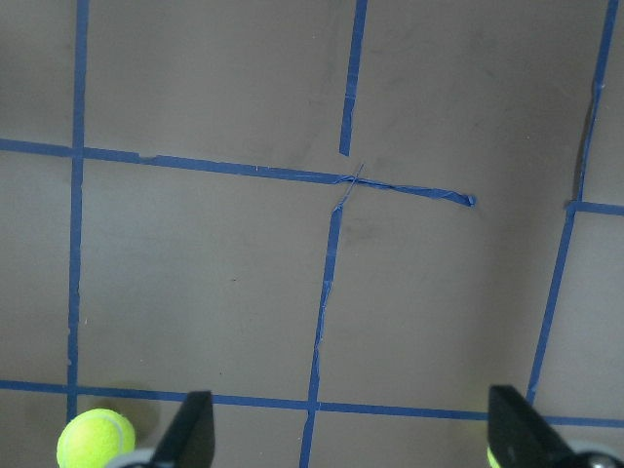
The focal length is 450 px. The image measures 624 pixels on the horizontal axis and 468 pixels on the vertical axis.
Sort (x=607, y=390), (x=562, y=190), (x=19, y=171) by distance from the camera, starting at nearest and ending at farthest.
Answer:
1. (x=19, y=171)
2. (x=562, y=190)
3. (x=607, y=390)

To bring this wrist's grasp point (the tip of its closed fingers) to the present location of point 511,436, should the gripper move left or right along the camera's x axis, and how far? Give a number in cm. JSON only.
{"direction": "right", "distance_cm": 4.4}

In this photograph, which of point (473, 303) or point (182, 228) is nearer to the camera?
point (182, 228)

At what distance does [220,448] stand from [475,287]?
0.313 metres

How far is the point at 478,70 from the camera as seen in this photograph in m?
0.423

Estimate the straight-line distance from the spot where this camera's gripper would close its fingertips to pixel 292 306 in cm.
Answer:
29.4

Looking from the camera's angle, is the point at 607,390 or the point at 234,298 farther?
the point at 607,390

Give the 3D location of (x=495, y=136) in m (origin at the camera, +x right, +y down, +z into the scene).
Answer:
(0.176, -0.096, 0.435)

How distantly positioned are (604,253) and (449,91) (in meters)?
0.233

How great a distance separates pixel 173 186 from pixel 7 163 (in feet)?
0.489

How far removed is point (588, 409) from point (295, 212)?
38.9 cm

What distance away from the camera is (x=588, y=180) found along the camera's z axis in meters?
0.450

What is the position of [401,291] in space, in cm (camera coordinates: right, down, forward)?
(8.9, 5.6, 45.7)

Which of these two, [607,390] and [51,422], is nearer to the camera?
[51,422]

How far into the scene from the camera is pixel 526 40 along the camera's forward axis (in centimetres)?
42.1

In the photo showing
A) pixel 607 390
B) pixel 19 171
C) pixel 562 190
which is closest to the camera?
pixel 19 171

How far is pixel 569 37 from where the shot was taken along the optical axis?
0.423 m

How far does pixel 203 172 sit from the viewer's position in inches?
16.64

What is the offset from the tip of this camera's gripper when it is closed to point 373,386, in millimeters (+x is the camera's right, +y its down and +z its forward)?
(51, 100, 313)

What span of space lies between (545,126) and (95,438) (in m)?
0.511

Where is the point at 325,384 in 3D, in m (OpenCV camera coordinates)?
(0.012, 0.155, 0.469)

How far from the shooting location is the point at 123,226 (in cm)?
42.7

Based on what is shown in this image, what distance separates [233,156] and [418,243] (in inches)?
7.80

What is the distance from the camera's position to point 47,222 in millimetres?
421

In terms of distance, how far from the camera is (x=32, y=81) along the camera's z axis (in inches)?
15.68

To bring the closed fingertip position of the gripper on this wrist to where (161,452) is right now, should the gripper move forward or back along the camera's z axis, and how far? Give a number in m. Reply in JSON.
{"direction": "back", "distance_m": 0.050}

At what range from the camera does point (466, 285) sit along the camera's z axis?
461 millimetres
